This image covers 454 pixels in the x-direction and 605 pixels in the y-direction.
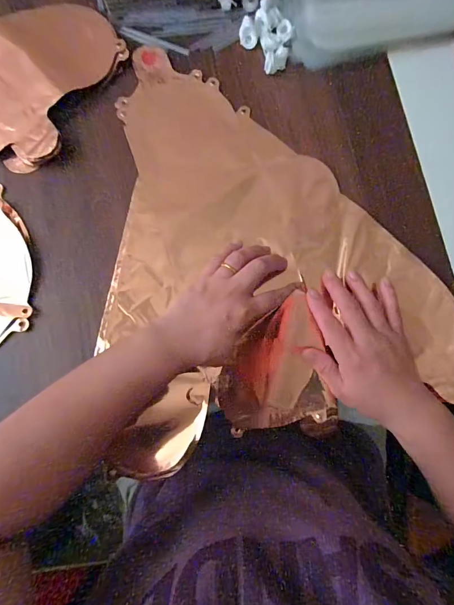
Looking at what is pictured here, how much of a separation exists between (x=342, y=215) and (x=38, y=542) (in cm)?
38.0

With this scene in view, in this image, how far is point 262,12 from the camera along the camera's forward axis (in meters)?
0.369

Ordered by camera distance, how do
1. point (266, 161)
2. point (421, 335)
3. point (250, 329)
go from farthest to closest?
point (266, 161) > point (421, 335) > point (250, 329)

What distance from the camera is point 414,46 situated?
375 millimetres

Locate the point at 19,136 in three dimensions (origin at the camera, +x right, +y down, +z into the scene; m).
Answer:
(-0.209, -0.170, 0.358)

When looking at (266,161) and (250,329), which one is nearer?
(250,329)

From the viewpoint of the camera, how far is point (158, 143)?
36.3cm

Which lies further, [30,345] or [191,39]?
[191,39]

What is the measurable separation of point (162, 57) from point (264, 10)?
127 mm

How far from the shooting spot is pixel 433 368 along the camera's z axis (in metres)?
0.319

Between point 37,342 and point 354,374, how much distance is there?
31.2cm

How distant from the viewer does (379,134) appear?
359mm

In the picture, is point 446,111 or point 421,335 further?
point 446,111

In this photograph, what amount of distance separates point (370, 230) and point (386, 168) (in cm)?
7.4

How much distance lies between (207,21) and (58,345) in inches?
15.54

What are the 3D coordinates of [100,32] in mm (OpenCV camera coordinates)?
(-142, -311, 397)

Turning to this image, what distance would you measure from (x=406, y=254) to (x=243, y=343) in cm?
20.5

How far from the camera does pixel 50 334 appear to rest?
1.104ft

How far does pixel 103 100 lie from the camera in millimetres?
372

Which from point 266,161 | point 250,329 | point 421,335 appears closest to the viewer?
point 250,329

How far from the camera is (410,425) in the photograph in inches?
11.49

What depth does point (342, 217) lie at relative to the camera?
13.66 inches

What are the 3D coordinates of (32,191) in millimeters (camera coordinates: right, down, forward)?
(-199, -115, 360)
